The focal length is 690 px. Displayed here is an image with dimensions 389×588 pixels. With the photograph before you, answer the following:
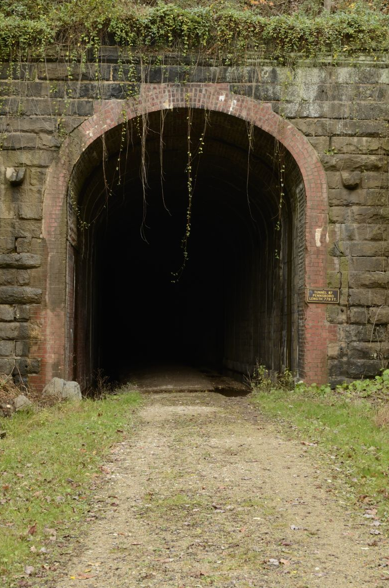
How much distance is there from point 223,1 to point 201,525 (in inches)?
404

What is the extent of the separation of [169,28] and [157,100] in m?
1.18

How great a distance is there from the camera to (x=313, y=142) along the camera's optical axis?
11.3 metres

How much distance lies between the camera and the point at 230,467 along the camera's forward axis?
726cm

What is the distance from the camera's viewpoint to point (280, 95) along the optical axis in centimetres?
1135

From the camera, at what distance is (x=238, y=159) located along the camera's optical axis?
43.3ft

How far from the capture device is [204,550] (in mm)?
5005

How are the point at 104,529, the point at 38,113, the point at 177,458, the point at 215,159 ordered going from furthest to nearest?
the point at 215,159 → the point at 38,113 → the point at 177,458 → the point at 104,529

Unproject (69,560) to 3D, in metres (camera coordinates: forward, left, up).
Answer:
(4.89, 0.88, -1.88)

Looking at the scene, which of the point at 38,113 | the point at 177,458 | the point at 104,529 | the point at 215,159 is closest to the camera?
the point at 104,529

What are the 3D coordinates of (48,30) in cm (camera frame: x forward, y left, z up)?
(1086, 234, 422)

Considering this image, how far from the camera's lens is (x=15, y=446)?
786cm

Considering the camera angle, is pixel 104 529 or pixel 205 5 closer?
pixel 104 529

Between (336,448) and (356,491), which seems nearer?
(356,491)

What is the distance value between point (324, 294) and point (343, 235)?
3.39ft

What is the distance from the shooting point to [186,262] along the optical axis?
25.2 m

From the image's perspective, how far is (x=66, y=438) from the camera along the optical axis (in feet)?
27.0

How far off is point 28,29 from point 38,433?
6463mm

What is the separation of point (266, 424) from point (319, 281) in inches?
107

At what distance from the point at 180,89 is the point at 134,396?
5.54m

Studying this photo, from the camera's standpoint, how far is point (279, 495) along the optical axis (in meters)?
6.34

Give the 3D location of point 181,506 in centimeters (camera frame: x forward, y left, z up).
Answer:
(600, 11, -183)

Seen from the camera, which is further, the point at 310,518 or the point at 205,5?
the point at 205,5
